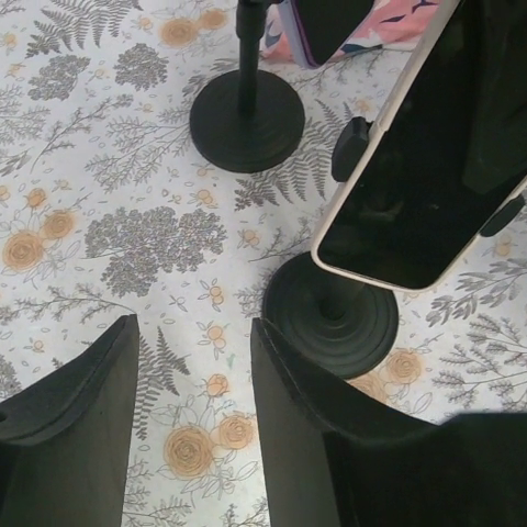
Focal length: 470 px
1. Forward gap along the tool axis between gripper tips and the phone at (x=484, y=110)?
8.3 centimeters forward.
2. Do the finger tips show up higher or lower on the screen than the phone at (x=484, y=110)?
The finger tips are lower in the photo.
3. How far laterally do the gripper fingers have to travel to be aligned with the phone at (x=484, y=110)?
Just about 11.1 centimeters to the right.
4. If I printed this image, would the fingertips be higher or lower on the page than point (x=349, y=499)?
The fingertips are higher in the image.
